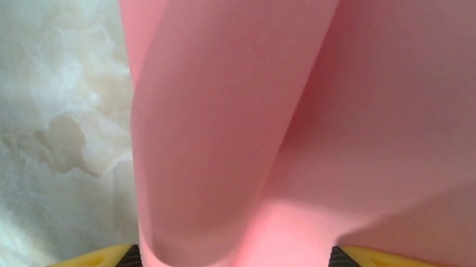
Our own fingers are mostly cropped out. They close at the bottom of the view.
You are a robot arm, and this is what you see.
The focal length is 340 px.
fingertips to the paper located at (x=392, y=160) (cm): 5
